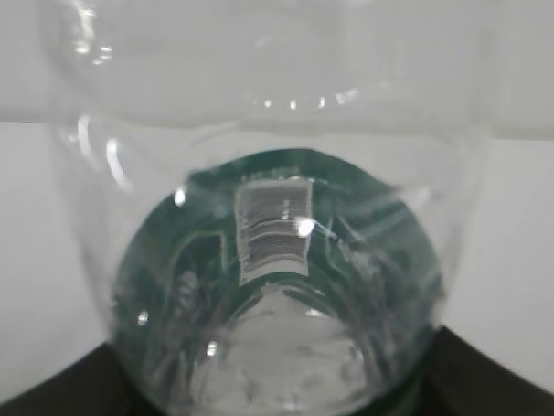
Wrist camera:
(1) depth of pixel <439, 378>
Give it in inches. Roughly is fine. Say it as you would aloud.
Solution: Three inches
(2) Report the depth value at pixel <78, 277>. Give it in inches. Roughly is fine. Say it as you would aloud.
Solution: Ten inches
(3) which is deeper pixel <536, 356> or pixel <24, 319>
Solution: Pixel <24, 319>
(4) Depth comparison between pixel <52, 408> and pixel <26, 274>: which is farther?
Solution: Pixel <26, 274>
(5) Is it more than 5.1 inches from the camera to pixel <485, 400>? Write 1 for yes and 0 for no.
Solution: 0
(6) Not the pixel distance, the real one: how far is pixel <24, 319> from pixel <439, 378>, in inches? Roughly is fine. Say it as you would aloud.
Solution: Nine inches
